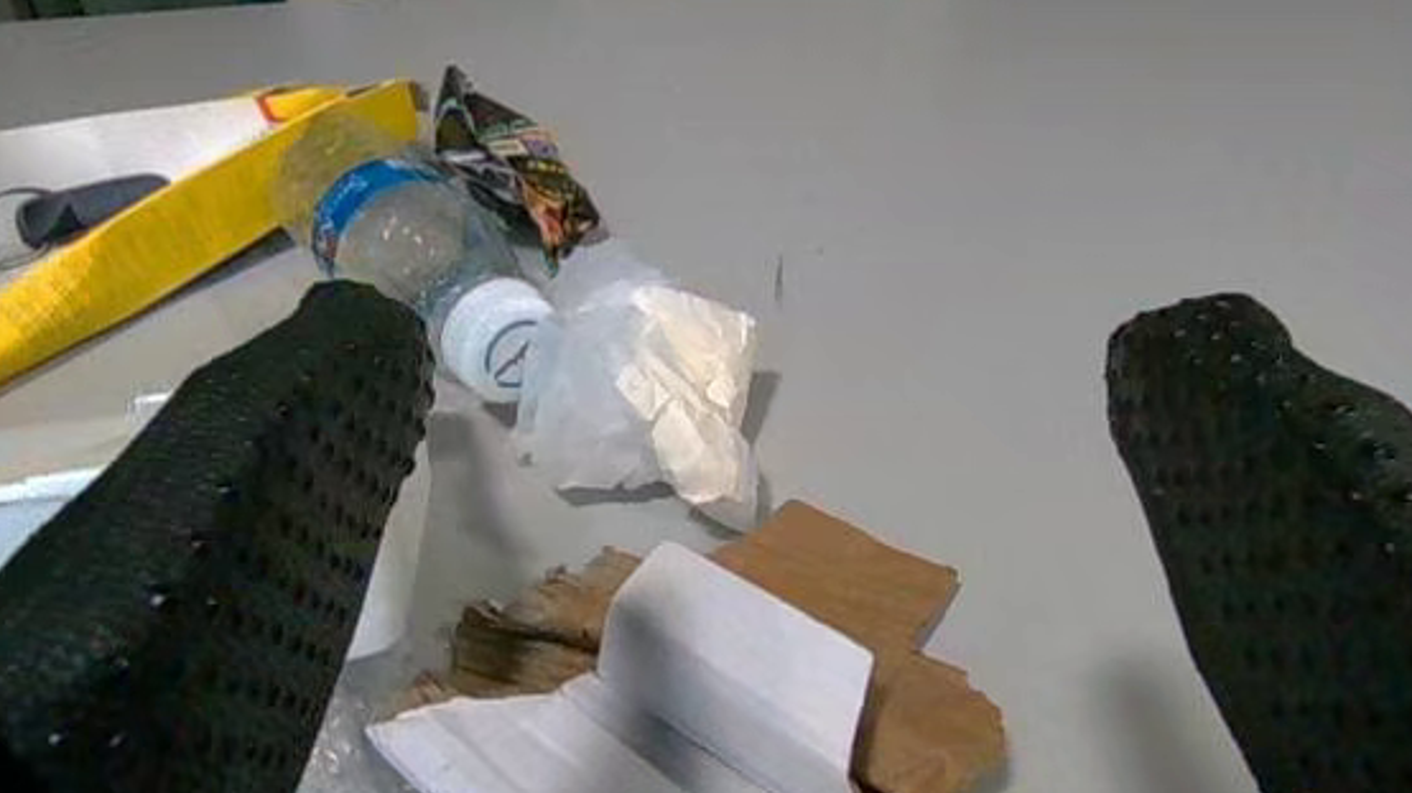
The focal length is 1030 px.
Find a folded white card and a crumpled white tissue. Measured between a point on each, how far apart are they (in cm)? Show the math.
Folded white card: pixel (679, 702), depth ≈ 15.7 cm
Crumpled white tissue: pixel (638, 386), depth ≈ 22.4 cm
Offset in the image plane ≈ 4.0 cm
Depth offset = 22.4 − 15.7 = 6.7 cm
Straight-line distance = √(offset in the image plane² + depth offset²) = √(4.0² + 6.7²) = 7.8 cm
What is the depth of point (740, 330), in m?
0.254
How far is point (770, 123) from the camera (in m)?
0.445
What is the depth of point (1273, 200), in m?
0.343
